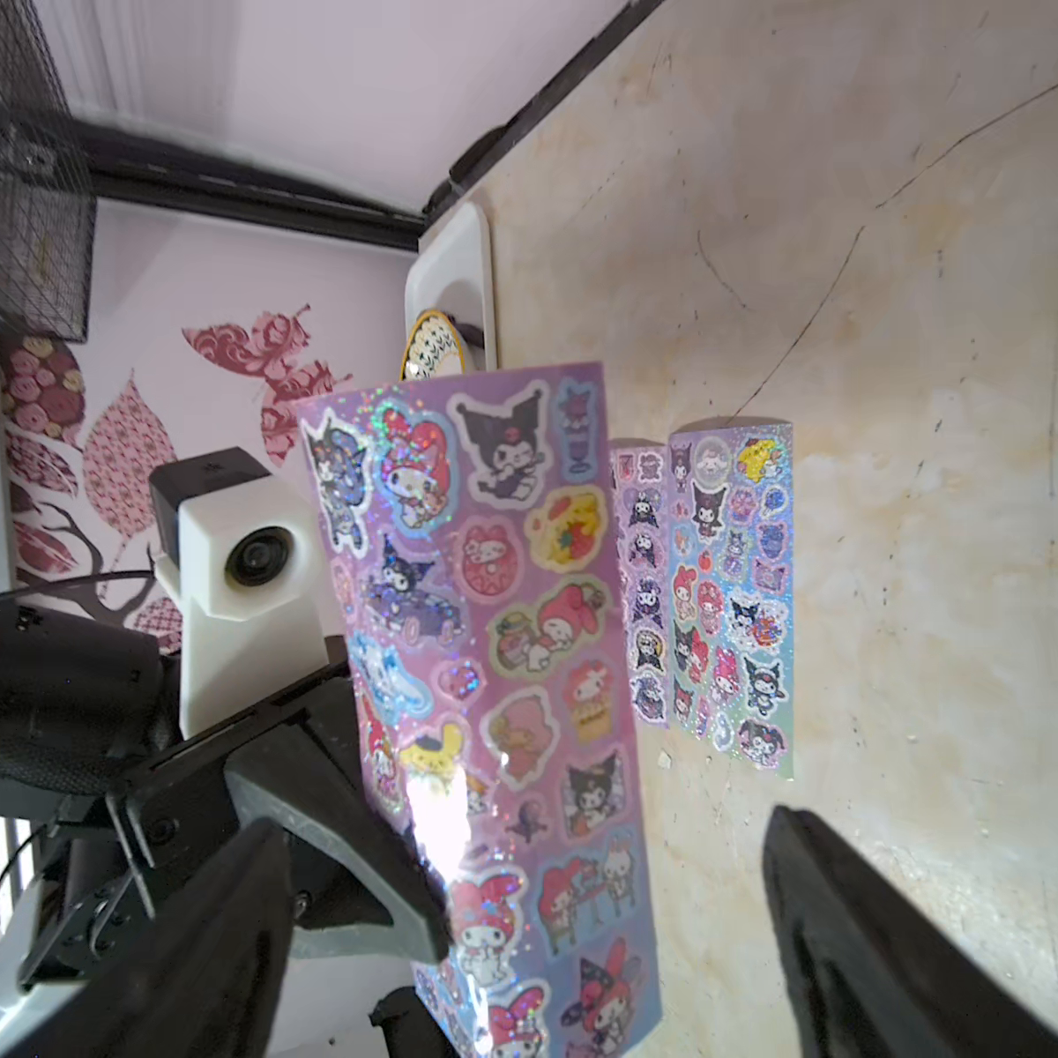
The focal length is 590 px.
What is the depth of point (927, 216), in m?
0.24
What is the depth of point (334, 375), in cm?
75.6
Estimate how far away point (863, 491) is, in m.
0.26
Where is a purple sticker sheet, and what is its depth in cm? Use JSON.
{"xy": [459, 482], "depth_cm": 12.2}
